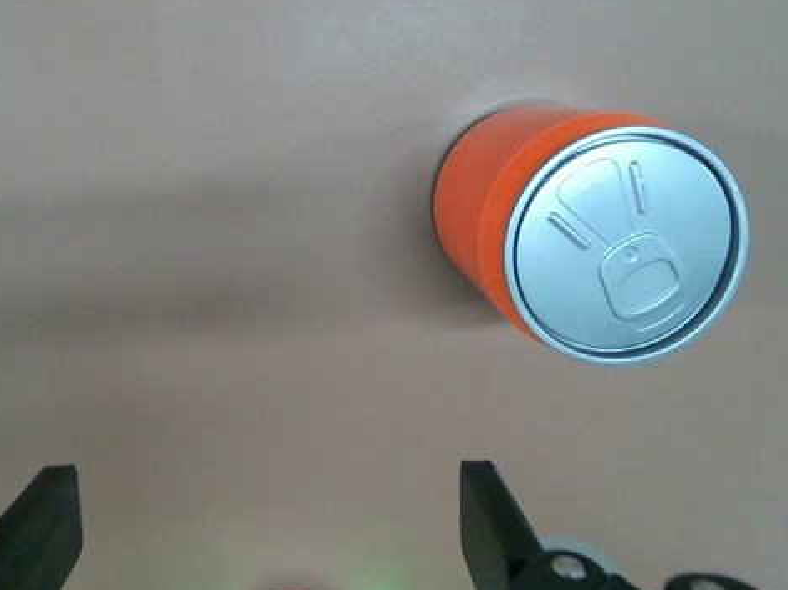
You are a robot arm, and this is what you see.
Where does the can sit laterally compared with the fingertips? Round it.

Right: 20 cm

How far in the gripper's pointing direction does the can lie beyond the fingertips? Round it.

Approx. 26 cm

